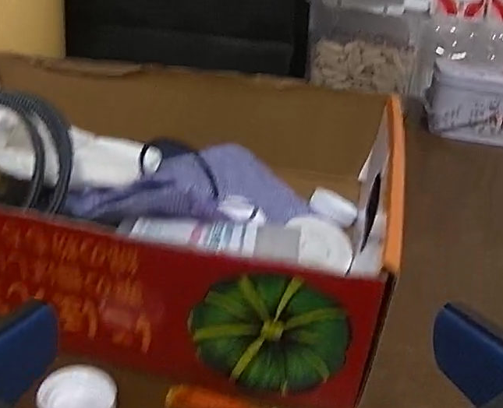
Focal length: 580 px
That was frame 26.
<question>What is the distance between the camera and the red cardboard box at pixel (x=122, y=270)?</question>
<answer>0.208 m.</answer>
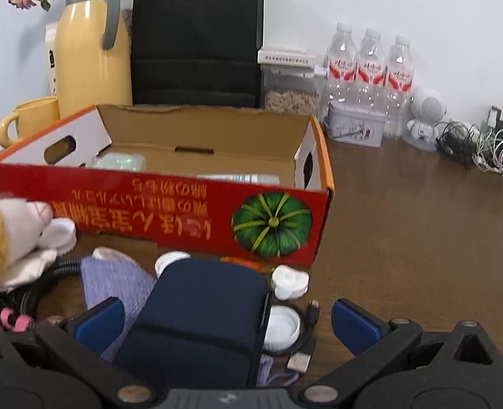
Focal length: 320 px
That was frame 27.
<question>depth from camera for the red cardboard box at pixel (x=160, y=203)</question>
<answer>0.236 m.</answer>
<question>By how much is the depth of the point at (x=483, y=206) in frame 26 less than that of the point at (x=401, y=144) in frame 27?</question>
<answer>0.199 m.</answer>
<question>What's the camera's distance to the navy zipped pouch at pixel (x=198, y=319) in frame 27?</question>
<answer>0.156 m.</answer>
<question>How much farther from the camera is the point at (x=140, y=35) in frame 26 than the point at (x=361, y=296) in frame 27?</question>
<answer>0.354 m.</answer>
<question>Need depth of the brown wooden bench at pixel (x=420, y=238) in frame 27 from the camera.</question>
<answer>0.307 m.</answer>
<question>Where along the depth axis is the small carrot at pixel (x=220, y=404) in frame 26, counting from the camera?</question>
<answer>0.213 m.</answer>
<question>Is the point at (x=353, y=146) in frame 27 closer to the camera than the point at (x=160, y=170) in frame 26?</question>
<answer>No.</answer>
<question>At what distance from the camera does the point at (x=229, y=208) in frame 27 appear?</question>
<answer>0.231 m.</answer>
